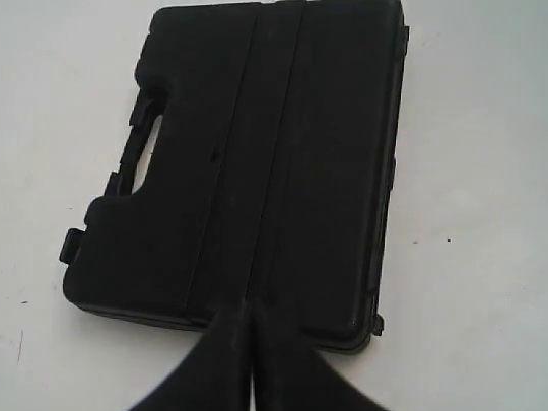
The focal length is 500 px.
Relative to my fingertips, how far to the side is the case at [255, 163]? A rough figure will do.

right by 10 millimetres

how far ahead along the gripper direction is the case at [255, 163]
1: 64 millimetres 2: 100 millimetres 3: 246 millimetres 4: 157 millimetres

3

